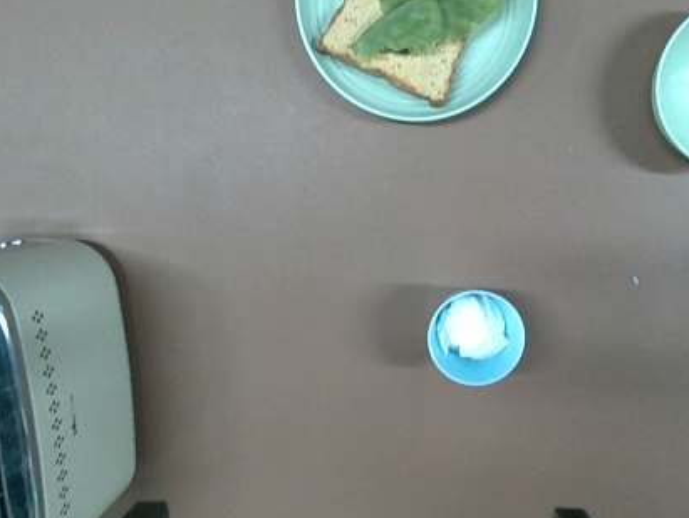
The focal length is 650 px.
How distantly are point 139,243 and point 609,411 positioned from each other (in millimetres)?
462

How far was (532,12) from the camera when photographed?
0.54m

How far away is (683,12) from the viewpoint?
542mm

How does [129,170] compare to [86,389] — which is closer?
[86,389]

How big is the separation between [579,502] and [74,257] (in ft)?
1.67

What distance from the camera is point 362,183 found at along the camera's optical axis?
1.921ft

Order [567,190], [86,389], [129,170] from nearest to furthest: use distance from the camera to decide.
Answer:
[86,389], [567,190], [129,170]

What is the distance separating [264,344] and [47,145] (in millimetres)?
262

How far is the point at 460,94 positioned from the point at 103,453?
0.43m

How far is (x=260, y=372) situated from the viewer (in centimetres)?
61.4

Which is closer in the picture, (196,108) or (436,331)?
(436,331)

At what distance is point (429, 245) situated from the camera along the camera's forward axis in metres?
0.59

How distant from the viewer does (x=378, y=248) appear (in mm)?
591

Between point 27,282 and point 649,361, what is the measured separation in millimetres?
521

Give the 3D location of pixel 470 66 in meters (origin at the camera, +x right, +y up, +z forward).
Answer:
(0.108, 0.165, 0.558)

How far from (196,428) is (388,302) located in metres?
0.22

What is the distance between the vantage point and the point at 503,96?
1.853 ft

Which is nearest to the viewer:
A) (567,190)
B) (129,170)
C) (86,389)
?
(86,389)

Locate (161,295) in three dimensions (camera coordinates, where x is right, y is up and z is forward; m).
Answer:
(-0.167, -0.035, 0.616)

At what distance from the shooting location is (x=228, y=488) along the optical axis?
63.0 centimetres

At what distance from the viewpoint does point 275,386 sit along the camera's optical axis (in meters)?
0.61

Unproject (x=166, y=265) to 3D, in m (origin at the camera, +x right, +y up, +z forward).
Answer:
(-0.161, -0.007, 0.612)

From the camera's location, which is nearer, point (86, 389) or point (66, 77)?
point (86, 389)
